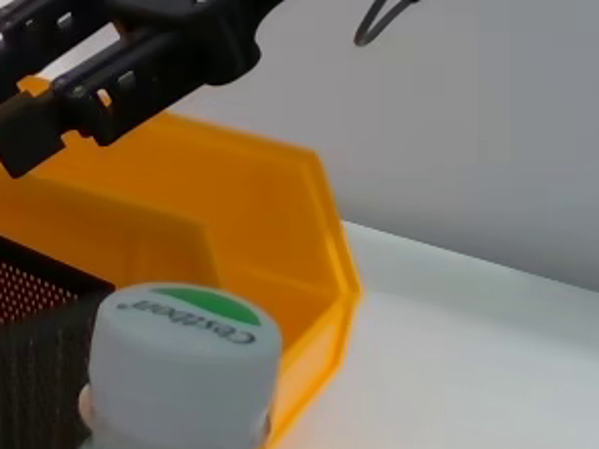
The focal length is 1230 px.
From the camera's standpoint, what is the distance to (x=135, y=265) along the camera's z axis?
1.471ft

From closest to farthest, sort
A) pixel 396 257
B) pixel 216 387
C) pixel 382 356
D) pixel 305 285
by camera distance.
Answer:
1. pixel 216 387
2. pixel 305 285
3. pixel 382 356
4. pixel 396 257

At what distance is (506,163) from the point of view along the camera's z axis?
0.87 metres

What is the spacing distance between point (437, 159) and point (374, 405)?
0.32 m

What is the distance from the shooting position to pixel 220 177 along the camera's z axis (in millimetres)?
563

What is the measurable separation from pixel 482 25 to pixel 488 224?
0.463ft

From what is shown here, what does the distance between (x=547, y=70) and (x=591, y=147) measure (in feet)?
0.20

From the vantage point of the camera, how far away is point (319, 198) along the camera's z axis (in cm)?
55.3

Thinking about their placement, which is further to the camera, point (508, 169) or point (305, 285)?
point (508, 169)

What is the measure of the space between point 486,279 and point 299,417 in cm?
28.0

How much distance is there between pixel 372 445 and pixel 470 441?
2.09 inches

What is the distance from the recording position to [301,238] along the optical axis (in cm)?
55.8

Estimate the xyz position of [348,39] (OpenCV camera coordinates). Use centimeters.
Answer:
(3.5, -13.2, 88.9)

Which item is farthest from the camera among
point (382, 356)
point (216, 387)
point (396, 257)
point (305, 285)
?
point (396, 257)

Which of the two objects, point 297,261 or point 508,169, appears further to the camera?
point 508,169

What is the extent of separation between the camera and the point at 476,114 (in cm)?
87.2

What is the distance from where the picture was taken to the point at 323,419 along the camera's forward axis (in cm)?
57.6

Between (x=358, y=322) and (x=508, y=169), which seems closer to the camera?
(x=358, y=322)

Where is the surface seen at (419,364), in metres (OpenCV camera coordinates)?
(0.064, 0.075, 0.660)

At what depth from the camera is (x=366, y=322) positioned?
27.66 inches

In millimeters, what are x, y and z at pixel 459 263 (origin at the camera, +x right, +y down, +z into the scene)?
(109, 26, 836)

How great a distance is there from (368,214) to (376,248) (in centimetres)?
8.6

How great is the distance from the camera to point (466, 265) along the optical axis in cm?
83.8
